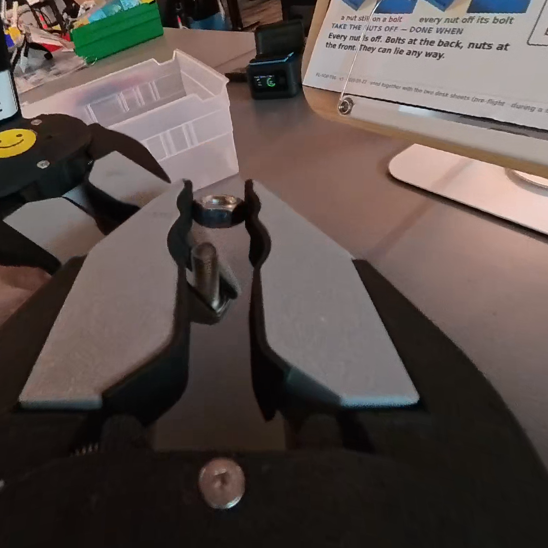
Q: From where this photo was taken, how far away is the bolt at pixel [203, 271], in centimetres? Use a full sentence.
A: The estimated depth of the bolt at pixel [203, 271] from the camera is 13.6 centimetres.
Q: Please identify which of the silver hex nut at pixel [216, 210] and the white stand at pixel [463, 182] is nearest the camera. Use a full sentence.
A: Looking at the silver hex nut at pixel [216, 210] and the white stand at pixel [463, 182], what sits nearer the lens is the silver hex nut.
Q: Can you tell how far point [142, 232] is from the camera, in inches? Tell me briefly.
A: The distance from the camera to point [142, 232] is 3.9 inches.
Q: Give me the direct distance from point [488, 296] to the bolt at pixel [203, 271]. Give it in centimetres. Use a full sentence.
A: The straight-line distance between point [488, 296] and the bolt at pixel [203, 271] is 19.0 centimetres.
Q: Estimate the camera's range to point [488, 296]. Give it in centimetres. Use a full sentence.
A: From where the picture was taken, point [488, 296] is about 25.3 centimetres away.
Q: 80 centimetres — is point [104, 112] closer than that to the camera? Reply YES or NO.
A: YES
